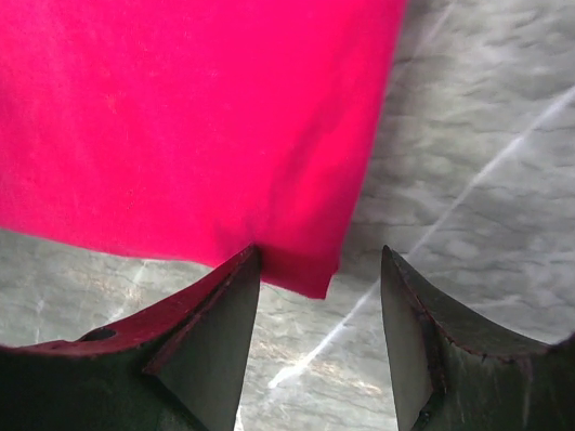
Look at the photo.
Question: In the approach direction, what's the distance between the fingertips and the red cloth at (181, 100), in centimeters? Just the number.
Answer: 3.5

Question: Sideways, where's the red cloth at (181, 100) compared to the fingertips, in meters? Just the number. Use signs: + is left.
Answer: 0.045

